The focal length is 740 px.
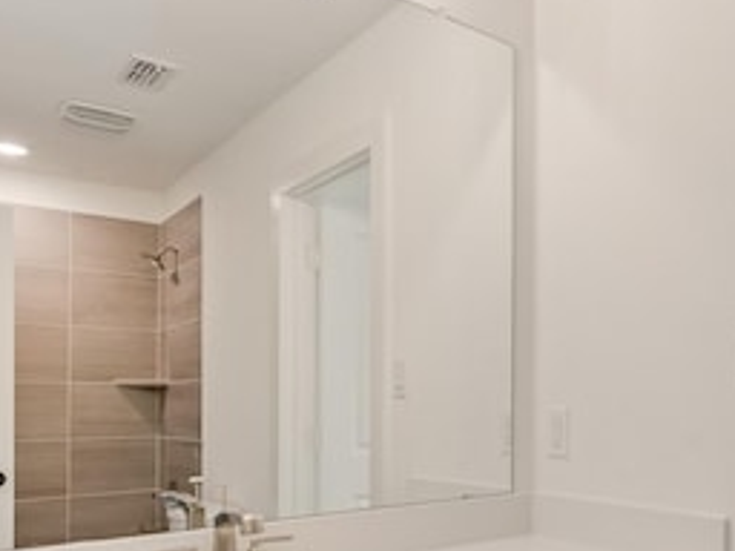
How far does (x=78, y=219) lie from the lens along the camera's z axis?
1509mm

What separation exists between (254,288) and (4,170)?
1.44 feet

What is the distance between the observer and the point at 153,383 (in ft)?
4.96

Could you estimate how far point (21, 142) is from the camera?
4.86ft

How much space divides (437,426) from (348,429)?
0.68ft

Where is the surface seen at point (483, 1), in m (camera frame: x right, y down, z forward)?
(0.30, -0.64, 1.89)

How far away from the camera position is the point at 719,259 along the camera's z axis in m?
1.30

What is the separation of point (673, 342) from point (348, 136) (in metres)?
0.86

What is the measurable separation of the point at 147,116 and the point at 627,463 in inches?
44.8

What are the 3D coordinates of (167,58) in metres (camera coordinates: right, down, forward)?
(-0.34, -0.38, 1.63)

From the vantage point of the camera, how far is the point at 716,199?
132 centimetres

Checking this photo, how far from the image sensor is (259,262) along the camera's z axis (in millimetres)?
1668

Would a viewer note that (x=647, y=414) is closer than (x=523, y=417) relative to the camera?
Yes

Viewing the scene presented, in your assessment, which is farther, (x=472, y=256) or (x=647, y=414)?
(x=472, y=256)

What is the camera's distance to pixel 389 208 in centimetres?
181

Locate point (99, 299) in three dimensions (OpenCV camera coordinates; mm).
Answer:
(-445, 62, 1492)

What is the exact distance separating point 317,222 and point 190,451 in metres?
0.56

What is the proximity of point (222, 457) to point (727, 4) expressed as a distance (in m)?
1.29

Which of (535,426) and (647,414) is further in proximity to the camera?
(535,426)

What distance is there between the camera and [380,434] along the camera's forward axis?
66.3 inches

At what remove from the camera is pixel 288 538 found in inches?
57.0
